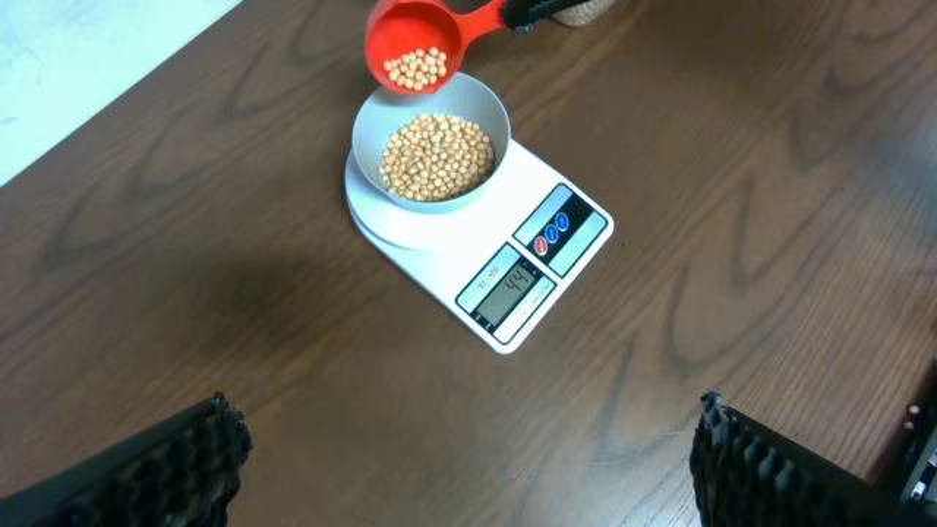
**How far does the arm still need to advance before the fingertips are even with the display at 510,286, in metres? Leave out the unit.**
0.273

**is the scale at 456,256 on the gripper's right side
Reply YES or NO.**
NO.

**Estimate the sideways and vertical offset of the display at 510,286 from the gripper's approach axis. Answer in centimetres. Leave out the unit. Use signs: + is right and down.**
[3.2, 11.7]

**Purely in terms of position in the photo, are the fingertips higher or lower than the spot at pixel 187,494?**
Higher.

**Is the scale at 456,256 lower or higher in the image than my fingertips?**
Higher.

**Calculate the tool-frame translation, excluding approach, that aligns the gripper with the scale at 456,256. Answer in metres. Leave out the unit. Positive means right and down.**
[-0.012, 0.097]

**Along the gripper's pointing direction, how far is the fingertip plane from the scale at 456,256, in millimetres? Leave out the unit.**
287

